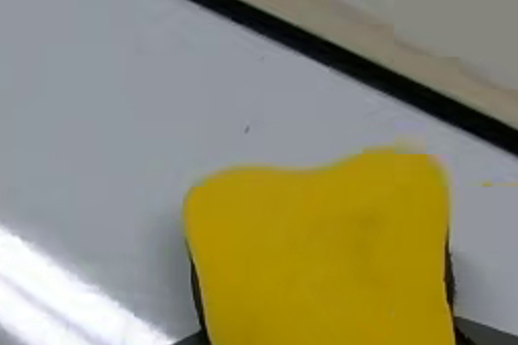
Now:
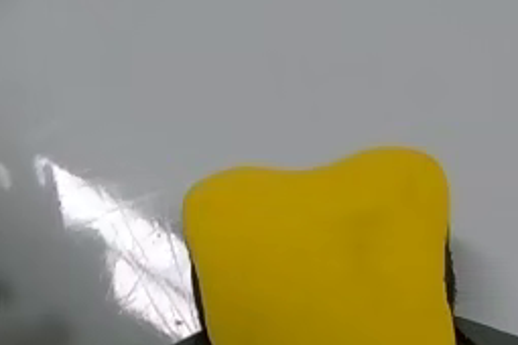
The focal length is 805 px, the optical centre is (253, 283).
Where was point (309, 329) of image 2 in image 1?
moved
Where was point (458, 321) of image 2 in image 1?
on the gripper
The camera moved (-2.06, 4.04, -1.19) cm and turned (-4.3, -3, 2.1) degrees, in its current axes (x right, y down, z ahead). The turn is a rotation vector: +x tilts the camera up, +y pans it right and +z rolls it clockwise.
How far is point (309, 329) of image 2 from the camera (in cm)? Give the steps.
In image 1: it moved, so can't triangulate
Estimated depth ~ 9.6 cm
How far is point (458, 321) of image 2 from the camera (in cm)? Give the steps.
In image 1: it moves with the camera, so can't triangulate
Estimated depth ~ 9.9 cm
